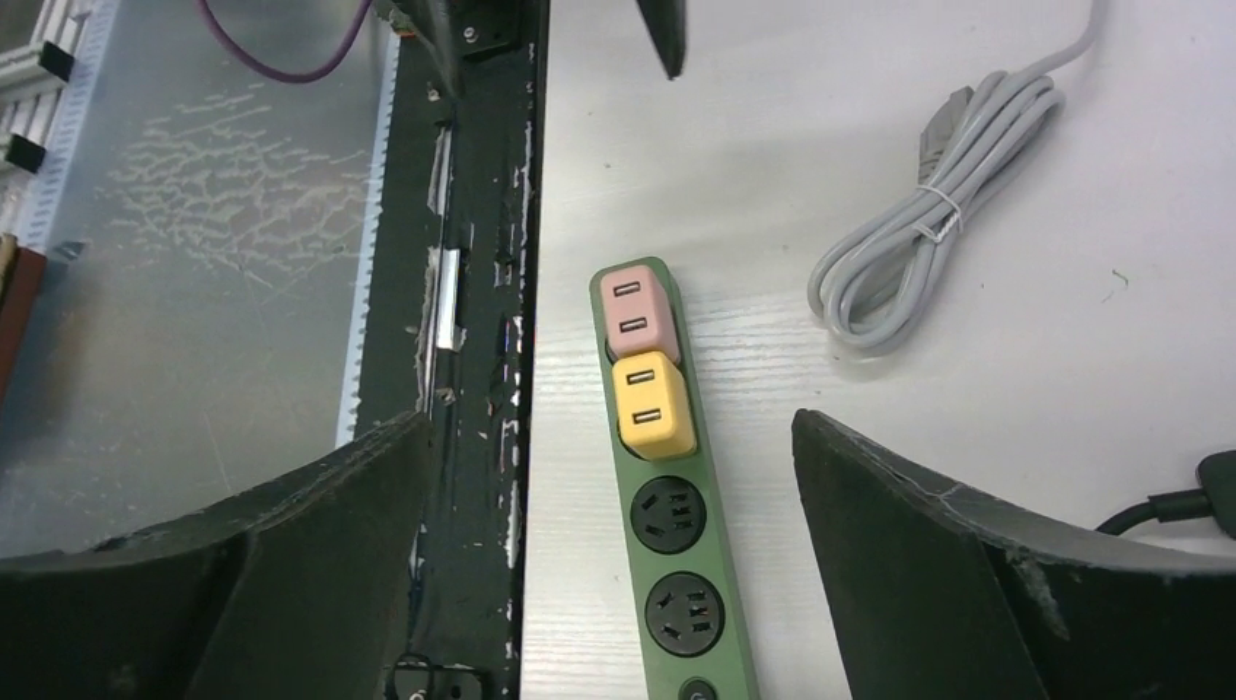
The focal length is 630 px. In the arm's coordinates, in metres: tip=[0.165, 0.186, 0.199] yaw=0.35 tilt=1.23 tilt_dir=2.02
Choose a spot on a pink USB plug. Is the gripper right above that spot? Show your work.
Pink USB plug: pixel (633, 292)
Going straight down, the gripper lands at: (704, 496)
Gap right in the picture ≈ -0.022 m
Gap up in the picture ≈ 0.087 m
Picture right, in the arm's axes = (cos(yaw), sin(yaw)) = (cos(0.35), sin(0.35)) = (0.939, 0.343)
Picture up, in the arm's axes = (-sin(yaw), cos(yaw)) = (-0.343, 0.939)
Move = gap right × picture right + gap up × picture up = -0.022 × (0.939, 0.343) + 0.087 × (-0.343, 0.939) = (-0.050, 0.074) m
Target = tip + move = (0.165, 0.186) + (-0.050, 0.074) = (0.115, 0.260) m
Distance to move = √((-0.050)² + 0.074²) = 0.089 m
Lined up (within 0.02 m)? 0.089 ≥ 0.02, so no
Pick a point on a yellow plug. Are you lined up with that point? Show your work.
Yellow plug: pixel (650, 387)
Going straight down, the gripper lands at: (704, 496)
Gap right in the picture ≈ -0.015 m
Gap up in the picture ≈ 0.042 m
Picture right, in the arm's axes = (cos(yaw), sin(yaw)) = (cos(0.35), sin(0.35)) = (0.939, 0.343)
Picture up, in the arm's axes = (-sin(yaw), cos(yaw)) = (-0.343, 0.939)
Move = gap right × picture right + gap up × picture up = -0.015 × (0.939, 0.343) + 0.042 × (-0.343, 0.939) = (-0.028, 0.034) m
Target = tip + move = (0.165, 0.186) + (-0.028, 0.034) = (0.137, 0.220) m
Distance to move = √((-0.028)² + 0.034²) = 0.044 m
Lined up (within 0.02 m)? 0.044 ≥ 0.02, so no
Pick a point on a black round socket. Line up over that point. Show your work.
Black round socket: pixel (684, 611)
Going straight down, the gripper lands at: (704, 496)
Gap right in the picture ≈ -0.011 m
Gap up in the picture ≈ -0.051 m
Picture right, in the arm's axes = (cos(yaw), sin(yaw)) = (cos(0.35), sin(0.35)) = (0.939, 0.343)
Picture up, in the arm's axes = (-sin(yaw), cos(yaw)) = (-0.343, 0.939)
Move = gap right × picture right + gap up × picture up = -0.011 × (0.939, 0.343) + (-0.051) × (-0.343, 0.939) = (0.007, -0.052) m
Target = tip + move = (0.165, 0.186) + (0.007, -0.052) = (0.172, 0.134) m
Distance to move = √(0.007² + (-0.052)²) = 0.052 m
Lined up to begin with (within 0.02 m)? 0.052 ≥ 0.02, so no
